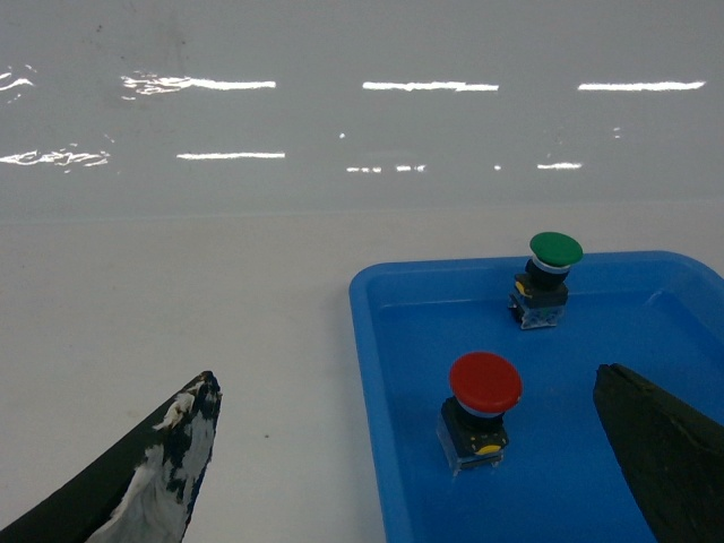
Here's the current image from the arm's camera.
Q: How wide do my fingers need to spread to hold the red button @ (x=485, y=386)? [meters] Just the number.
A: 0.038
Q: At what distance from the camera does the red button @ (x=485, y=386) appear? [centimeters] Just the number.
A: 23.7
